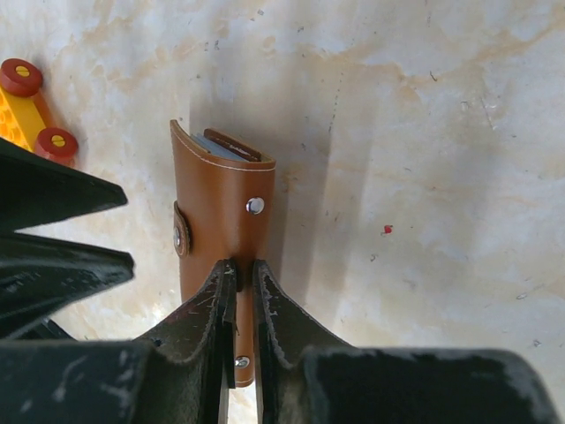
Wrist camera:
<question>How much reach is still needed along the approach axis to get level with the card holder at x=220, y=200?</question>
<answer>1.6 cm.</answer>
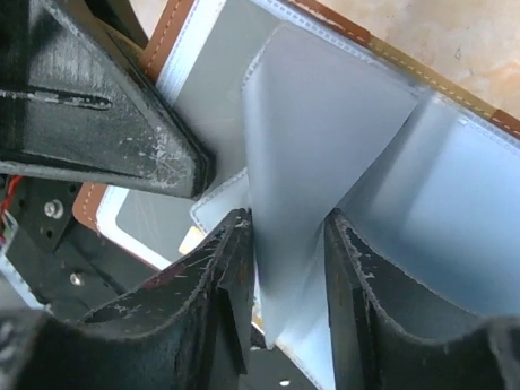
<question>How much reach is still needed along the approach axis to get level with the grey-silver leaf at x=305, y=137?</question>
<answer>1.2 cm.</answer>
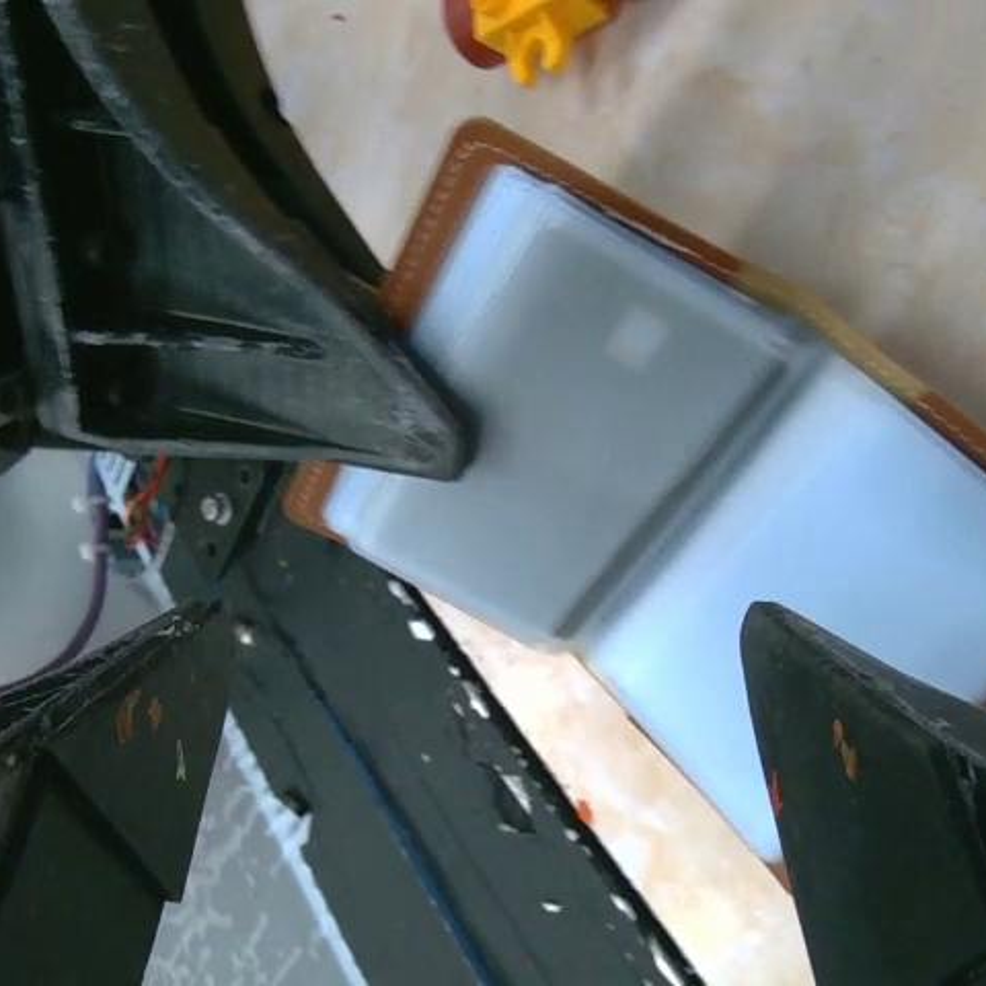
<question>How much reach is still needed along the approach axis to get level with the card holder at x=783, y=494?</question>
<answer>2.9 cm.</answer>
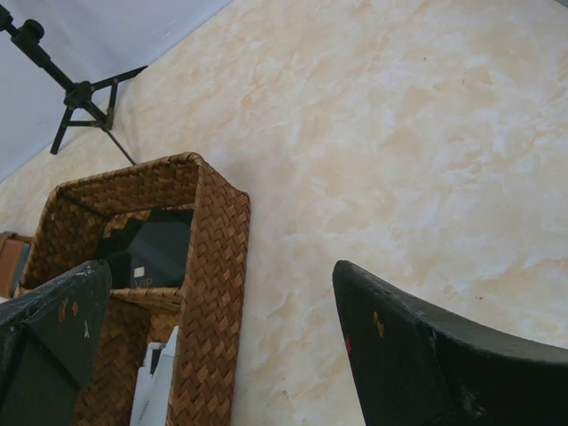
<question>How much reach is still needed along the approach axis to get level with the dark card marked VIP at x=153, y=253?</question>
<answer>12.7 cm.</answer>
